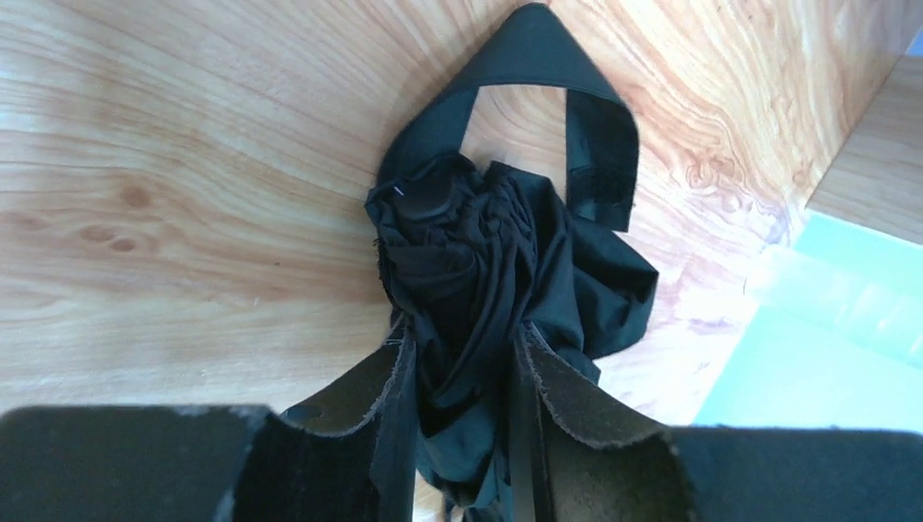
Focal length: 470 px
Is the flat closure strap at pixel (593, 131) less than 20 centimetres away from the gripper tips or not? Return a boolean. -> true
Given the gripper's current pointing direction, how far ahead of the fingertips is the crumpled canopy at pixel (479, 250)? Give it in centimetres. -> 0.5
